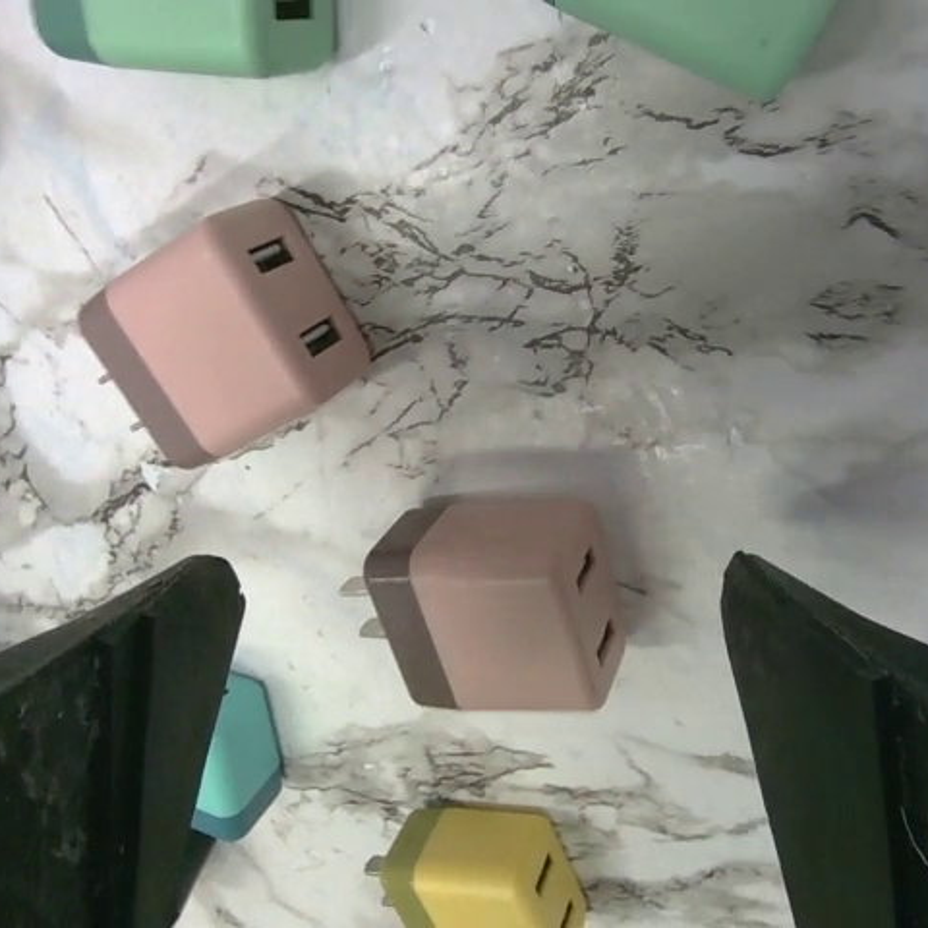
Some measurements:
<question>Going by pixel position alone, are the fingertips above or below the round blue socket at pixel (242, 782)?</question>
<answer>The fingertips appear above the round blue socket at pixel (242, 782) in the picture.</answer>
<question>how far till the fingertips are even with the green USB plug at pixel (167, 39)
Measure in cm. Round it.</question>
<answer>The green USB plug at pixel (167, 39): 6 cm.</answer>
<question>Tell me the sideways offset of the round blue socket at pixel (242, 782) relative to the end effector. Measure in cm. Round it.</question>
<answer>Best guess: 7 cm left.</answer>
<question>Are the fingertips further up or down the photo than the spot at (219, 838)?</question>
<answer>In the photo, the fingertips appear further up.</answer>
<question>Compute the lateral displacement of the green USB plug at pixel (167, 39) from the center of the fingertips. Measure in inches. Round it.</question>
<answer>Around 2 in left.</answer>
